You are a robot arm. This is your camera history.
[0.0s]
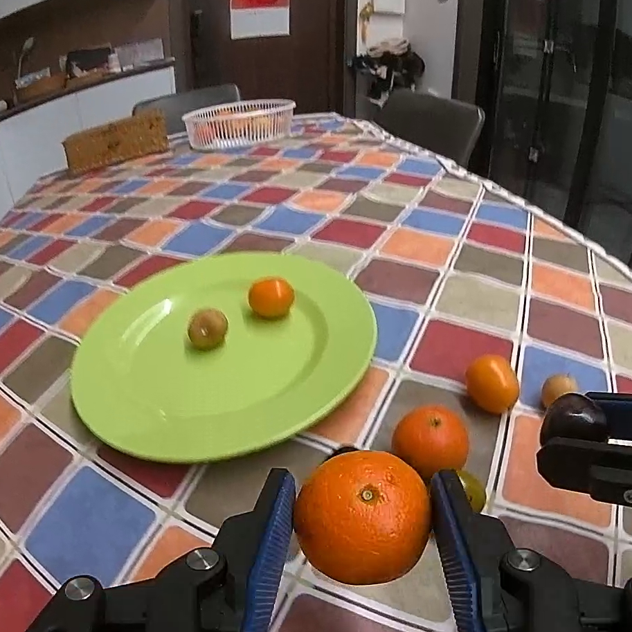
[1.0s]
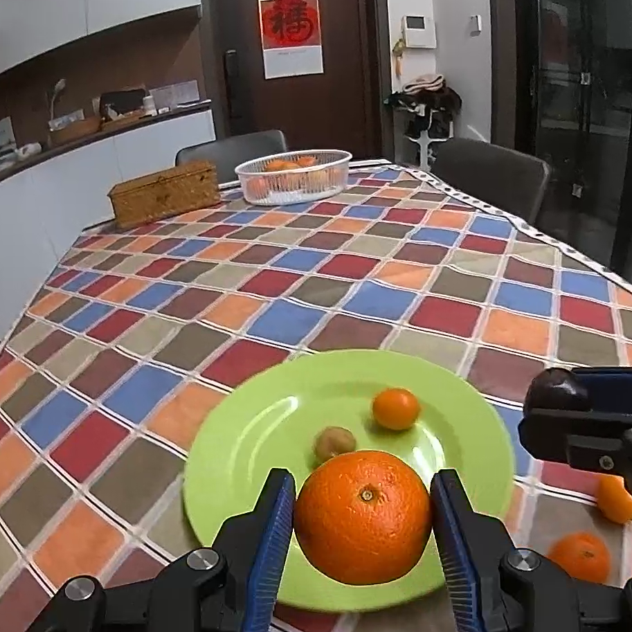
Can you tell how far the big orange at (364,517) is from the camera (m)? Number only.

0.104

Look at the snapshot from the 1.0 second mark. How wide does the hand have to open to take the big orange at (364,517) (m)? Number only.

0.038

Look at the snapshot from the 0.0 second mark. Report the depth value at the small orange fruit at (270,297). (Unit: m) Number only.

0.302

